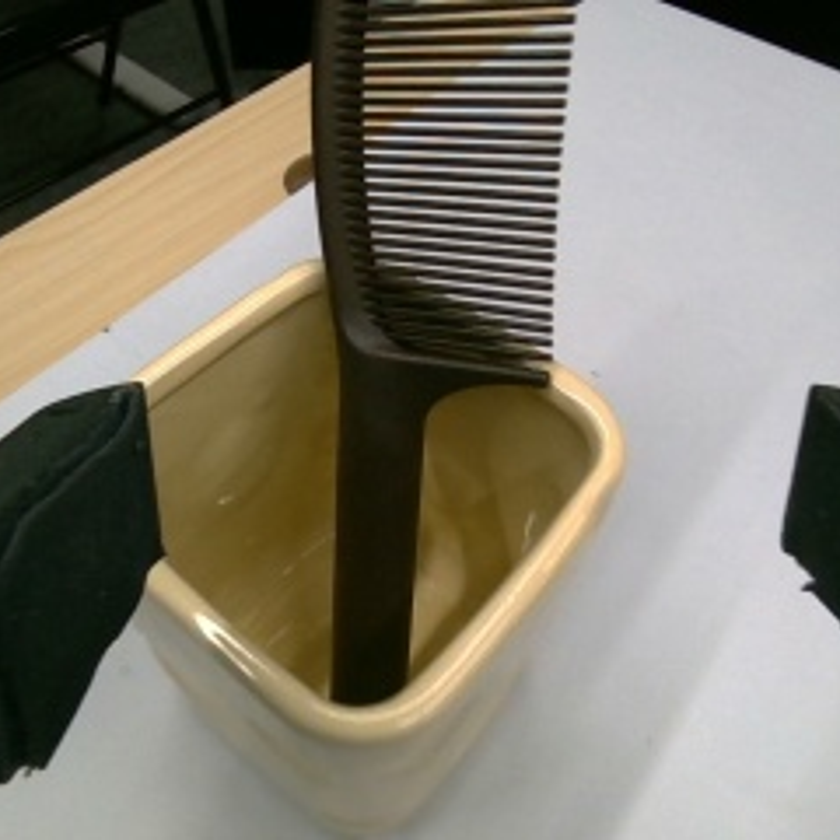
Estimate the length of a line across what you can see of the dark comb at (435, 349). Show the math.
Real span: about 3.8 cm
Edge pixels: (342, 345), (548, 356)
Span in the image = sqrt((548 - 342)^2 + (356 - 345)^2) = 206 px
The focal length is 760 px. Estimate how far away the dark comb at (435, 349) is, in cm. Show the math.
Depth = focal length * real span / span in the image = 760 * 3.8 / 206 = 14.0 cm
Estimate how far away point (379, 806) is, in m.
0.157
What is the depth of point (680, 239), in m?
0.338
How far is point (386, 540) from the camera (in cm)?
15.3
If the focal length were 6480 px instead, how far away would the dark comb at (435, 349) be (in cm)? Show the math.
Depth = focal length * real span / span in the image = 6480 * 3.8 / 206 = 119.5 cm
